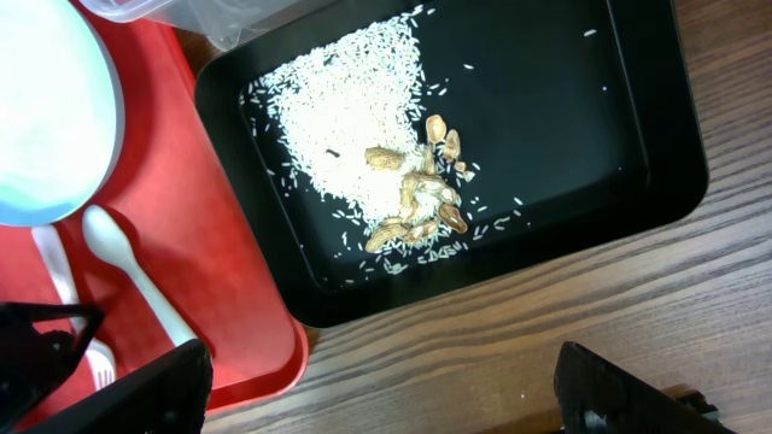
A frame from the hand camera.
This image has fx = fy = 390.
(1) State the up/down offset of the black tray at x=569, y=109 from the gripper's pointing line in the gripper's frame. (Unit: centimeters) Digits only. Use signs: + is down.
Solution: -3.0
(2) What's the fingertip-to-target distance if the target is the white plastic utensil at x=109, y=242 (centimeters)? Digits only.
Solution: 29.8
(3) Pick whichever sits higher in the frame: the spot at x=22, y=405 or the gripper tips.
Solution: the gripper tips
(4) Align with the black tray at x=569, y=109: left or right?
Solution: right
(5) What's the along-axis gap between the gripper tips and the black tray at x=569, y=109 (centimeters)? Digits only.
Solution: 18.7
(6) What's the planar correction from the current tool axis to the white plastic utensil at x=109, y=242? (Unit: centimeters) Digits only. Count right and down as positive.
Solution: -21.5, 7.4
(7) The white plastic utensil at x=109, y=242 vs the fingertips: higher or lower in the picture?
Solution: higher
